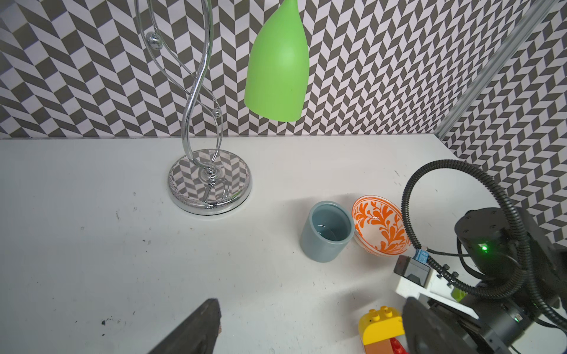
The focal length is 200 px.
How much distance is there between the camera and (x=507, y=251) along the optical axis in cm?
22.1

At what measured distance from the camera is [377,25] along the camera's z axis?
1.443ft

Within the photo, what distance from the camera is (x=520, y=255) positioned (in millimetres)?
205

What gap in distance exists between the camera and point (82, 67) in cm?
32.6

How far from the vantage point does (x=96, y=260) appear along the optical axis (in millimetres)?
272

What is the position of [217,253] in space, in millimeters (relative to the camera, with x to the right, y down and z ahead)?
(-132, 93, 313)

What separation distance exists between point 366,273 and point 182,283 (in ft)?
0.957

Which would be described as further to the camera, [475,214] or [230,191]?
[230,191]

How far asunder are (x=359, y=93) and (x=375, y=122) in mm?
135

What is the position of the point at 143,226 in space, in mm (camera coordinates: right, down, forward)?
(-250, 53, 312)

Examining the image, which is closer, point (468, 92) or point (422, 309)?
point (422, 309)

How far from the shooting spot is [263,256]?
327 millimetres

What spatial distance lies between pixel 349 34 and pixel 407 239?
414 millimetres

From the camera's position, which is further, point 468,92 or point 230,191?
point 468,92

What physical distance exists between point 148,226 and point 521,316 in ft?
1.656

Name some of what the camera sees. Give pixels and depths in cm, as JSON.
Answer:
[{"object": "yellow brick", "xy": [381, 324], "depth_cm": 25.1}]

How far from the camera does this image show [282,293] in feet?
0.987

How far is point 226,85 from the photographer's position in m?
0.418
